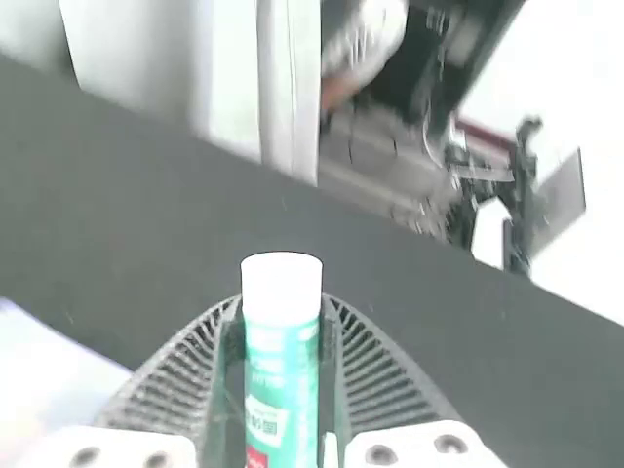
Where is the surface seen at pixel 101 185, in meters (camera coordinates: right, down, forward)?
(-0.172, -0.038, 0.373)

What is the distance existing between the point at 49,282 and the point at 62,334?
0.141 feet

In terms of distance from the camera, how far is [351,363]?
0.332ft

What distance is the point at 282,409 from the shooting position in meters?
0.121

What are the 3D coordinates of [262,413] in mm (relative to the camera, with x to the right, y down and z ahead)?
(-12, 50, 122)

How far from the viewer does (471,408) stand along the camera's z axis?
0.346 meters

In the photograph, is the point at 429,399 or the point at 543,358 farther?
the point at 543,358

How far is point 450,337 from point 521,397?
7.0 cm

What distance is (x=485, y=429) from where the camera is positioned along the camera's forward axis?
340 millimetres

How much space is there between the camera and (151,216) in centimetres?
36.9

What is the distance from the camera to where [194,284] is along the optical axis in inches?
13.74

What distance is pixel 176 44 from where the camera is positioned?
560 mm

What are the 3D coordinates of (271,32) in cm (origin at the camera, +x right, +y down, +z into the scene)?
(-4.5, -25.9, 58.1)

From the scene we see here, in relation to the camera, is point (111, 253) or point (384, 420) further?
point (111, 253)

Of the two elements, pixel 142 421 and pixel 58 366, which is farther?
pixel 58 366

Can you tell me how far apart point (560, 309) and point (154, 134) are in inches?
15.84

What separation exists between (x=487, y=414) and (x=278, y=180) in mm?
259

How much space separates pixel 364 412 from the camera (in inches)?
3.46

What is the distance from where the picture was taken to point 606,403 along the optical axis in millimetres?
371

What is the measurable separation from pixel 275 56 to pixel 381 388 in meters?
0.576

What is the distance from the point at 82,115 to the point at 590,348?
0.499m
